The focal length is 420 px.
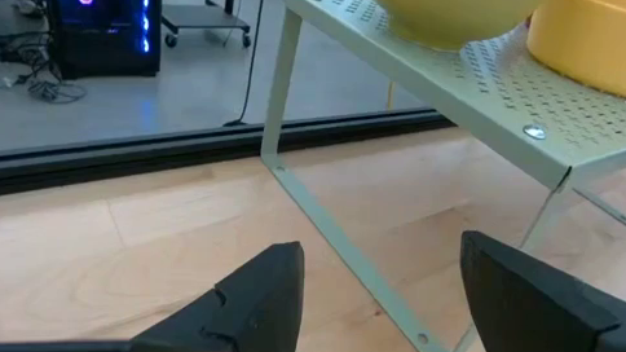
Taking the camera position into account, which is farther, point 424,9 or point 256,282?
point 424,9

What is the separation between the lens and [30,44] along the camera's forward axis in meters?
2.119

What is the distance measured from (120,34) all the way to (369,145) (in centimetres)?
204.2

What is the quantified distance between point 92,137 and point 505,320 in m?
1.862

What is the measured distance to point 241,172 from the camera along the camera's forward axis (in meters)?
0.330

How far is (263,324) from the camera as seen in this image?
7.1 cm

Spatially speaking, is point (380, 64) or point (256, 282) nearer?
point (256, 282)

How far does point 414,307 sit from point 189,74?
2.294 m

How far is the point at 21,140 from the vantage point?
5.230 ft

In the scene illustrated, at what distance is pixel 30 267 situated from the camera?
224 mm

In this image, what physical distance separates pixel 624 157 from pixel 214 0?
11.018 feet

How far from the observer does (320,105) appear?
7.724 feet

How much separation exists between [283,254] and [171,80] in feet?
7.603

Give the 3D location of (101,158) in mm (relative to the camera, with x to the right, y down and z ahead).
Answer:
(-139, -12, 285)

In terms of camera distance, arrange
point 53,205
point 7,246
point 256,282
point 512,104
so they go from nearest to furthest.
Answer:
point 256,282 → point 512,104 → point 7,246 → point 53,205

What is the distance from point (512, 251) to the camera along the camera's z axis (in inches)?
3.49

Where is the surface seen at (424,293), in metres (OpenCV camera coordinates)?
(0.072, 0.075, 0.265)

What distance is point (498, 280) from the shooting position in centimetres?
8.2

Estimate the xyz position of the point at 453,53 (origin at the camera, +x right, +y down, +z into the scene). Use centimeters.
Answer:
(8.1, -7.0, 23.6)

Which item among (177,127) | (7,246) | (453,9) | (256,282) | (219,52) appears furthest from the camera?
(219,52)

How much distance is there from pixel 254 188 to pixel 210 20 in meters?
2.693

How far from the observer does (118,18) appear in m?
2.032

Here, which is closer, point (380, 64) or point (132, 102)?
point (380, 64)
